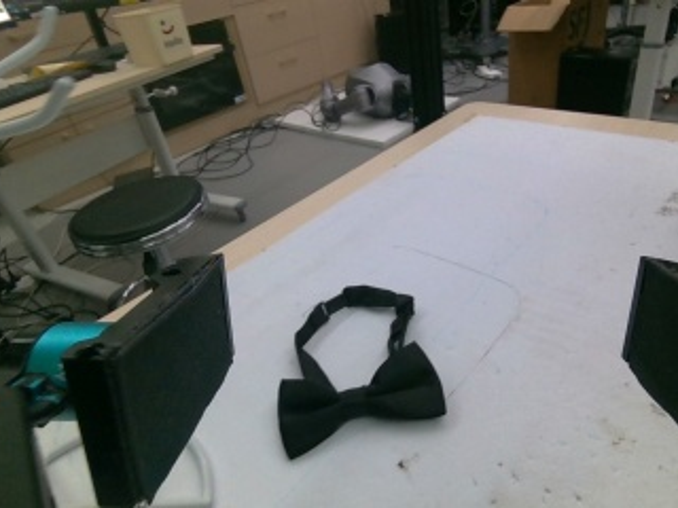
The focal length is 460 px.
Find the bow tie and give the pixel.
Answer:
(363,394)

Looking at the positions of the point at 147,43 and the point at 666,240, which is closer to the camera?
the point at 666,240

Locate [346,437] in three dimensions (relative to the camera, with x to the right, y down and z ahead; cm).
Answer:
(0.5, 10.7, 26.8)

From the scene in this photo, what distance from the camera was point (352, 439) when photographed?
0.267 metres

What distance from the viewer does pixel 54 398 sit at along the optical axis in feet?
0.229

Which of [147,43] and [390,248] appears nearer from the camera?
[390,248]

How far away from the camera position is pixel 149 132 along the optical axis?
1867 mm

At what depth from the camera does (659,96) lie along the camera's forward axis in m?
2.163

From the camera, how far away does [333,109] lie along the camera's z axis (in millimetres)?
2550

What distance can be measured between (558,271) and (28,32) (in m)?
2.425

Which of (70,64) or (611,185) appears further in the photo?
(70,64)

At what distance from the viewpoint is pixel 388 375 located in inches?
10.74

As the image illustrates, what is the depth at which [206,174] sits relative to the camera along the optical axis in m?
2.395

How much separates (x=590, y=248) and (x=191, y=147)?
260.5cm

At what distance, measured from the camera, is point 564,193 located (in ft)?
1.446

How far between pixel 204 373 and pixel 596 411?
245 mm

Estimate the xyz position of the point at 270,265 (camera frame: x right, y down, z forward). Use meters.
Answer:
(-0.062, 0.011, 0.431)

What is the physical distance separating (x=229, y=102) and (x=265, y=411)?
9.055 ft
